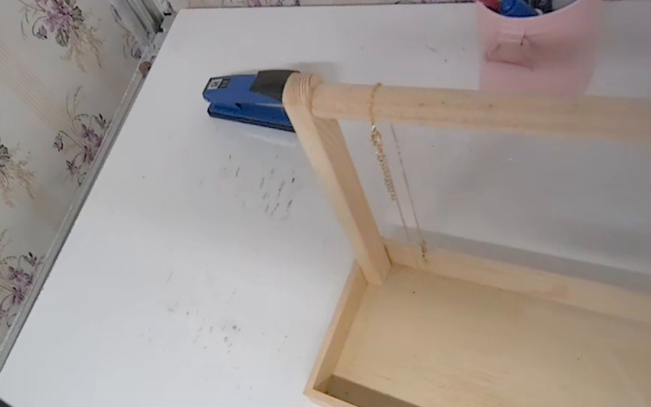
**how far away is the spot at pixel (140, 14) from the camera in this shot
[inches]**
I'd estimate 33.3 inches.

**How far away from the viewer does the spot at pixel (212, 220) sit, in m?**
Depth: 0.626 meters.

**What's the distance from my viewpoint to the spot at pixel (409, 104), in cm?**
Approximately 31.7 centimeters.

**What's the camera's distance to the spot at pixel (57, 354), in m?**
Maybe 0.590 meters.

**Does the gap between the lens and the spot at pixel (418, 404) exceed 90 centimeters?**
No

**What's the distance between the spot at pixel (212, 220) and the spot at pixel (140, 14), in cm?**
~39.2 centimeters

